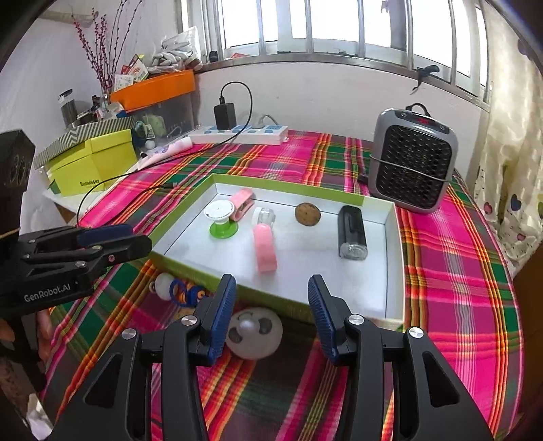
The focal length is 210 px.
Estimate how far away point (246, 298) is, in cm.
15.9
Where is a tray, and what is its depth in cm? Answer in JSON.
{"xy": [394, 258], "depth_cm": 17.3}
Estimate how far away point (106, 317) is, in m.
0.157
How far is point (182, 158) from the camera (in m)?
0.424
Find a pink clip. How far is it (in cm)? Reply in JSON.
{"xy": [243, 202], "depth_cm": 24.4}
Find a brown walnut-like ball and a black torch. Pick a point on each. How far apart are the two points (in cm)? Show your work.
Brown walnut-like ball: at (308, 214), depth ≈ 22.3 cm
Black torch: at (352, 232), depth ≈ 19.8 cm
Gap across the image ≈ 4.6 cm
Depth gap = 22.3 − 19.8 = 2.5 cm
Distance = √(gap across the image² + depth gap²) = √(4.6² + 2.5²) = 5.2 cm
